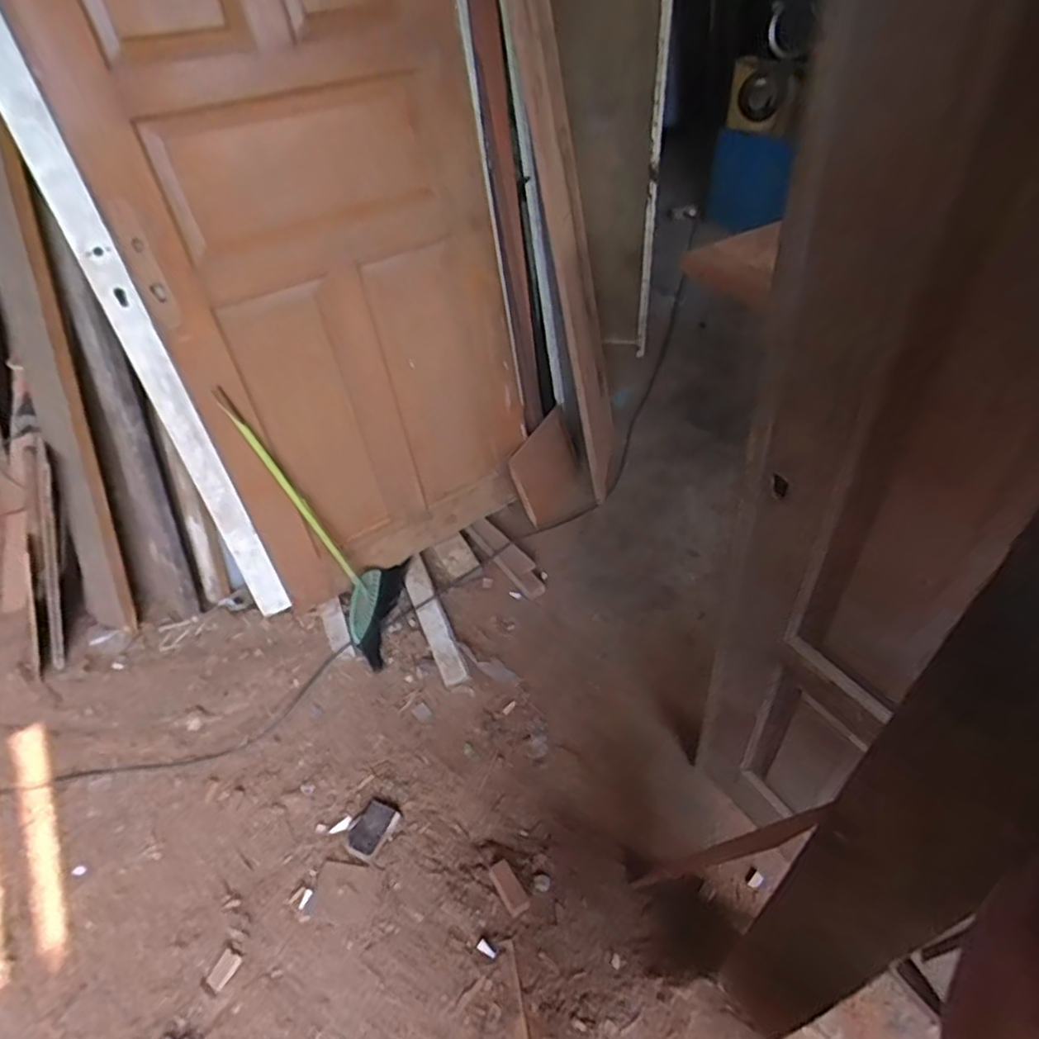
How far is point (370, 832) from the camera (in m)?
1.35
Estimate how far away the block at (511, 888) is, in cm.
127.7
